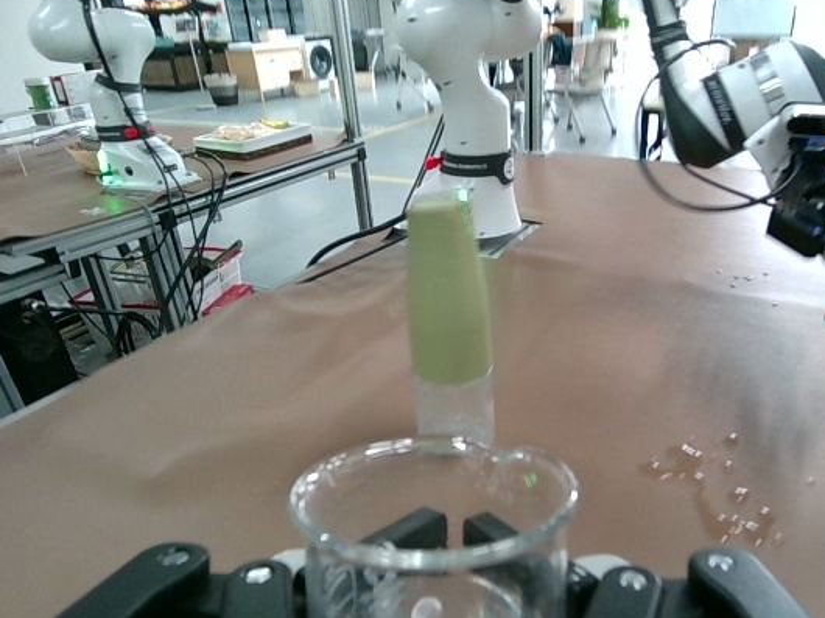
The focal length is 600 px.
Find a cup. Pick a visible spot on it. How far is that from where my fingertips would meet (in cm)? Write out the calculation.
Where the fingertips would meet: pixel (462, 522), depth ≈ 16.4 cm
Cup: pixel (438, 534), depth ≈ 13.5 cm
Forward = object depth - fingertip depth = 13.5 - 16.4 = -2.9 cm
Right of the fingertips ≈ -0.4 cm
Down from the fingertips ≈ -0.8 cm
Total distance = √(forward² + right² + down²) = √((-2.9)² + (-0.4)² + (-0.8)²) = 3.0 cm
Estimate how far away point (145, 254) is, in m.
1.375
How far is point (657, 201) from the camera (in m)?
1.247
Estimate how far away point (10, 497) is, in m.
0.518
